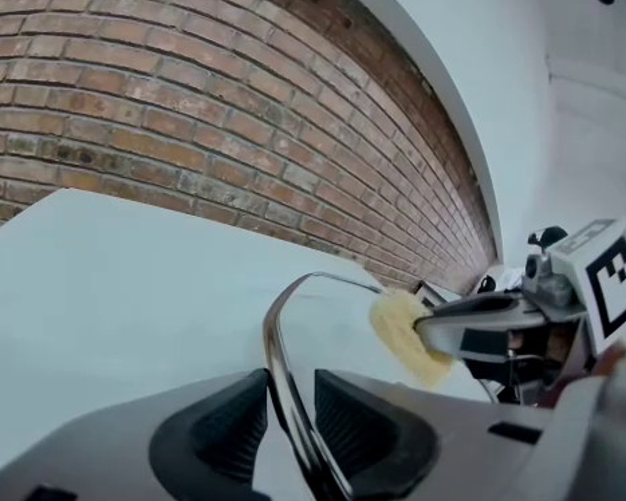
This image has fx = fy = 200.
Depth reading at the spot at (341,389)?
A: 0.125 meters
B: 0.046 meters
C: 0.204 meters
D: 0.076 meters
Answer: D: 0.076 meters
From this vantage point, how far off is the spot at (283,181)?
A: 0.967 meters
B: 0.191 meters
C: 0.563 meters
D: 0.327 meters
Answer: C: 0.563 meters
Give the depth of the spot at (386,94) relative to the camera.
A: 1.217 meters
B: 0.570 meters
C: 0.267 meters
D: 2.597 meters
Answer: B: 0.570 meters
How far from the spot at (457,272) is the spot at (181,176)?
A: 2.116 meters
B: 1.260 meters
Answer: A: 2.116 meters
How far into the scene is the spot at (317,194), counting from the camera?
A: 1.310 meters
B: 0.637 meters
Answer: B: 0.637 meters
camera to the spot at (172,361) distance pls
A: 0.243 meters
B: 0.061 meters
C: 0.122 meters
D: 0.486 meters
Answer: C: 0.122 meters
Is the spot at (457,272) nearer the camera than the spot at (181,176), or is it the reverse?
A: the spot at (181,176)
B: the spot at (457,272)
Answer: A: the spot at (181,176)
